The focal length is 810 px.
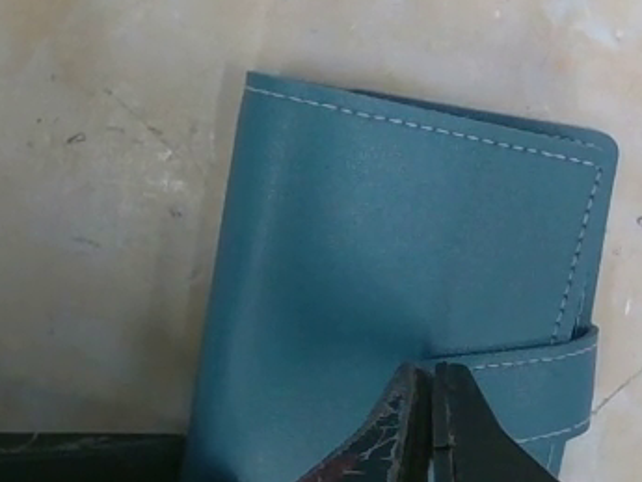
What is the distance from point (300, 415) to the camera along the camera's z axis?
157 millimetres

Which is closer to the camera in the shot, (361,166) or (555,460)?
(361,166)

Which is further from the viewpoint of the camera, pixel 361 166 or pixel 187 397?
pixel 187 397

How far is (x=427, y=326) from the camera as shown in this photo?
0.155m

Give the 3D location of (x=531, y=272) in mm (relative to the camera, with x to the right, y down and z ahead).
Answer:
(41, 6, 154)

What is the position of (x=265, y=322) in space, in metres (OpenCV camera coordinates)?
(-0.010, 0.015, 0.154)

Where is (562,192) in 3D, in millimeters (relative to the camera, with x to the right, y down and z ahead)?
(47, -9, 152)

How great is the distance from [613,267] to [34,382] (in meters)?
0.123

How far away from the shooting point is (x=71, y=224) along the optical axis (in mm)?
165

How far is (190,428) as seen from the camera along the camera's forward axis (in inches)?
6.40

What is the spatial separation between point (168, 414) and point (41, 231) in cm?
4.4

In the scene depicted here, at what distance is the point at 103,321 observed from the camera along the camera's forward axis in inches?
6.61

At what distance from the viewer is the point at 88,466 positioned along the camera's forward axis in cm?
15.1

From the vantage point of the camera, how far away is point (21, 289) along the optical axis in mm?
166

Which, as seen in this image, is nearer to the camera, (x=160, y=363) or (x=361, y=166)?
(x=361, y=166)

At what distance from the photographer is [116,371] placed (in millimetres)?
170

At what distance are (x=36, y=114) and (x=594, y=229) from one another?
0.109 meters

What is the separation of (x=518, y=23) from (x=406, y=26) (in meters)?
0.023

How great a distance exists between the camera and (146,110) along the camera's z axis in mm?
162

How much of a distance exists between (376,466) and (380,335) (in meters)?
0.062

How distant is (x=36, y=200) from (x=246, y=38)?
0.165 feet
